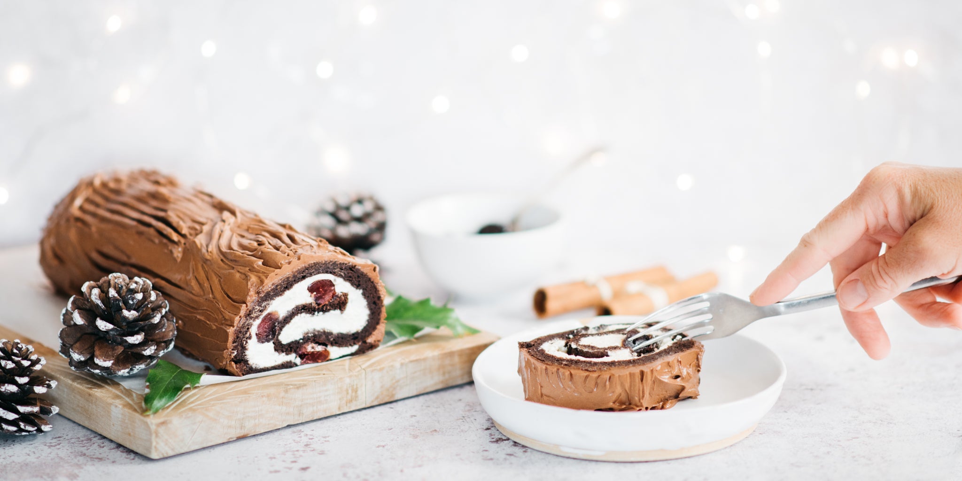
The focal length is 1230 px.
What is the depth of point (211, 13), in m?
0.895
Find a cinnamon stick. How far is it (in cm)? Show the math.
Location: (592, 290)
Edge pixels: (534, 306), (670, 272)
Size in pixels = √((670 - 534)² + (306 - 272)²) = 140 px
Real size ≈ 9.4 cm
Depth = focal length × real size / size in pixels = 1230 × 9.4 / 140 = 82.6 cm
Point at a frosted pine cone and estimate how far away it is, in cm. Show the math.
Location: (116, 326)
Edge pixels: (61, 341), (172, 314)
Size in pixels = √((172 - 61)² + (341 - 314)²) = 114 px
Real size ≈ 5.9 cm
Depth = focal length × real size / size in pixels = 1230 × 5.9 / 114 = 63.7 cm
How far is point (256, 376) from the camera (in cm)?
65.6
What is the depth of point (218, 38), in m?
0.901
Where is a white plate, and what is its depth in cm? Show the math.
Location: (646, 430)
Edge pixels: (484, 407), (775, 398)
Size in pixels = √((775 - 484)² + (407 - 398)²) = 291 px
Real size ≈ 14.2 cm
Depth = focal length × real size / size in pixels = 1230 × 14.2 / 291 = 60.0 cm
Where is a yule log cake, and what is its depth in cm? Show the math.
Location: (216, 272)
Edge pixels: (55, 212), (381, 333)
Size in pixels = √((381 - 55)² + (333 - 212)²) = 348 px
Real size ≈ 19.4 cm
Depth = focal length × real size / size in pixels = 1230 × 19.4 / 348 = 68.6 cm
